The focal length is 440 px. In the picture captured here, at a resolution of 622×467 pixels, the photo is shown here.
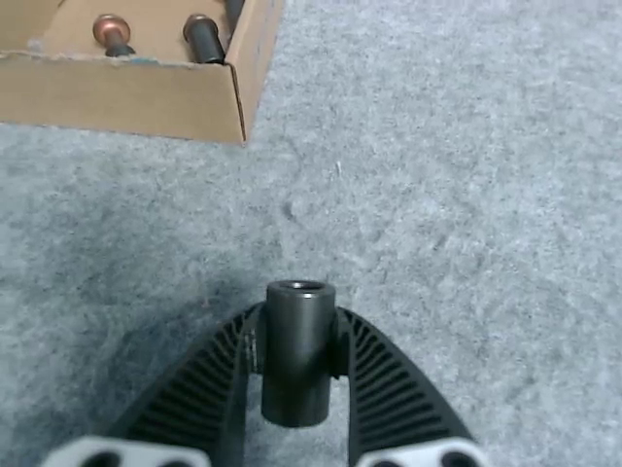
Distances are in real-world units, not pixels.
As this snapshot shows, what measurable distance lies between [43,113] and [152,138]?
5.7cm

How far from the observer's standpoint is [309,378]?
12.0 centimetres

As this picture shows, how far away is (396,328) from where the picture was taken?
0.593ft

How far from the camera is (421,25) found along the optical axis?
290 mm

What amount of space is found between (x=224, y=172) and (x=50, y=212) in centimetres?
8.3

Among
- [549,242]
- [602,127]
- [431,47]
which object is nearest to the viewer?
[549,242]

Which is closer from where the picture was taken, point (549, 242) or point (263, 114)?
point (549, 242)

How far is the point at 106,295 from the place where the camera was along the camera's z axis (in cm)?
18.6

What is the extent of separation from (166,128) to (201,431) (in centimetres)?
18.5

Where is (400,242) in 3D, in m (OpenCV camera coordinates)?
(0.036, 0.004, 0.203)

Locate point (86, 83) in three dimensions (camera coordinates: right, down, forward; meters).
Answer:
(-0.111, -0.071, 0.208)

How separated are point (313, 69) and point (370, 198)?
101 mm

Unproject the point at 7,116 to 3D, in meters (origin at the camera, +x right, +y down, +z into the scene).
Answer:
(-0.170, -0.063, 0.236)

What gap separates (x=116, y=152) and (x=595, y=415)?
0.805 feet

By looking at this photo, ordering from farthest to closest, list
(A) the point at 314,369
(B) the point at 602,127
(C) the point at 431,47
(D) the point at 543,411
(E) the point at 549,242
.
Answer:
(C) the point at 431,47, (B) the point at 602,127, (E) the point at 549,242, (D) the point at 543,411, (A) the point at 314,369

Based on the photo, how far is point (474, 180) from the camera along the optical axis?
22.2 centimetres

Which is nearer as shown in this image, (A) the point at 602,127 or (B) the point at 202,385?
(B) the point at 202,385

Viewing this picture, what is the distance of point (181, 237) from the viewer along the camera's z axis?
0.202m

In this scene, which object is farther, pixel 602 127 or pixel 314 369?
pixel 602 127

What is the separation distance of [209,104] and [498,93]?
0.539ft

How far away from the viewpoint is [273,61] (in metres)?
0.269

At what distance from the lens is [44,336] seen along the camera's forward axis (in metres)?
0.177

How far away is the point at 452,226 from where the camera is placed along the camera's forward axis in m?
0.208
